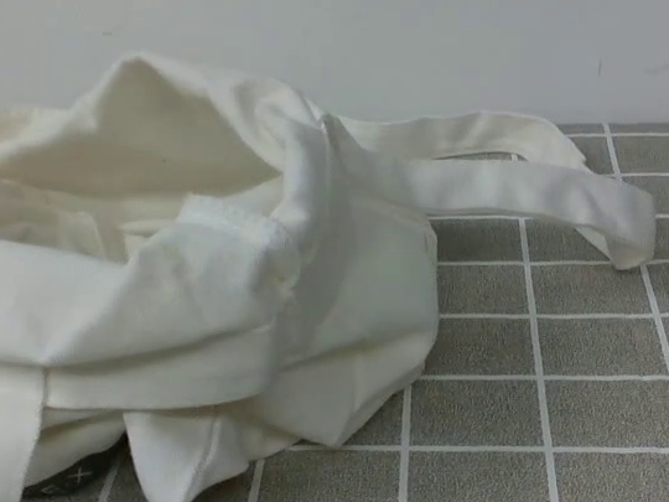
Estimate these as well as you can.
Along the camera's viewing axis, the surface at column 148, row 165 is 43 centimetres out.
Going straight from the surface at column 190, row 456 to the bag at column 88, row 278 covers 6 centimetres.
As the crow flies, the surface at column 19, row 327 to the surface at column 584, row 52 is 38 centimetres.
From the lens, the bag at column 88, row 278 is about 31 centimetres away.
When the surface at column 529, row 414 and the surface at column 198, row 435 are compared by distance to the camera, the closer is the surface at column 198, row 435.
